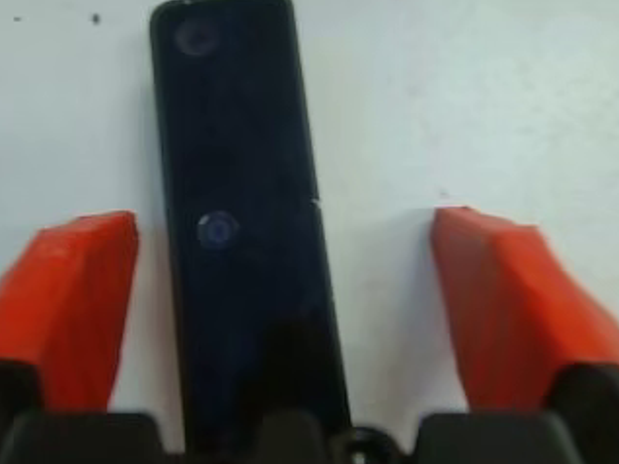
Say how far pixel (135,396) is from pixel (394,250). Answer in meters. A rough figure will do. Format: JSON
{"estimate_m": 0.06}
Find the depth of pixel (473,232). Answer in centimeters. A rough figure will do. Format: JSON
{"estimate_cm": 10}
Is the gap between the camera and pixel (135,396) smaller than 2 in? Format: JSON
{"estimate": false}
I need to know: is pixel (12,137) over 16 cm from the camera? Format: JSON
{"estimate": false}
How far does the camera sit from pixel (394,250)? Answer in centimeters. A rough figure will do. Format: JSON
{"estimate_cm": 12}
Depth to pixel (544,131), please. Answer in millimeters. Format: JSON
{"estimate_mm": 121}
